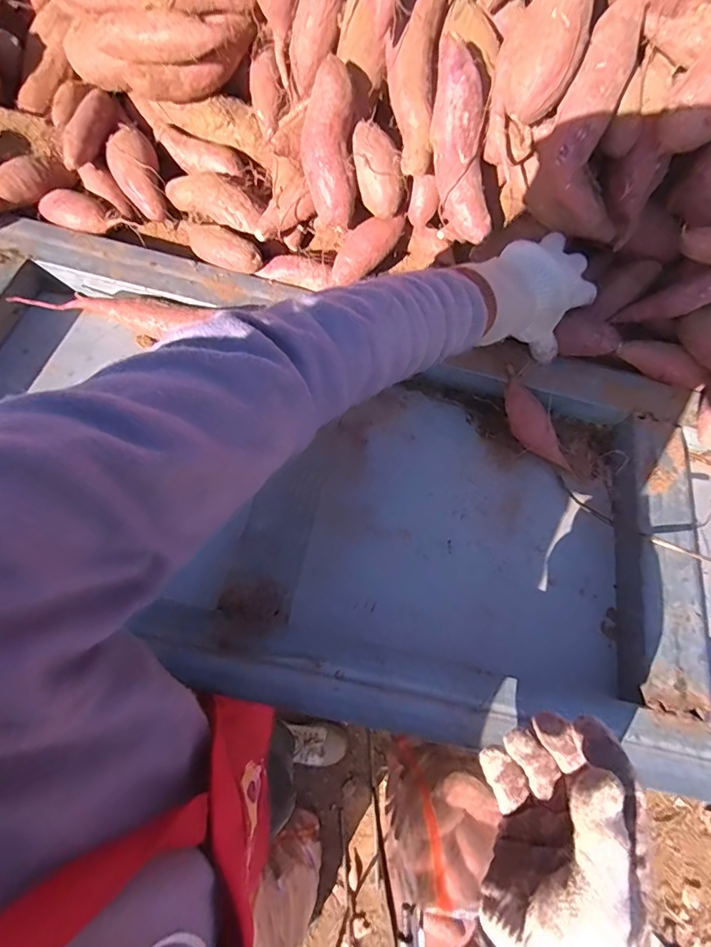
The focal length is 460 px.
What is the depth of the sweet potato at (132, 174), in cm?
50.2
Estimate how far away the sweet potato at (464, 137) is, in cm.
43.4
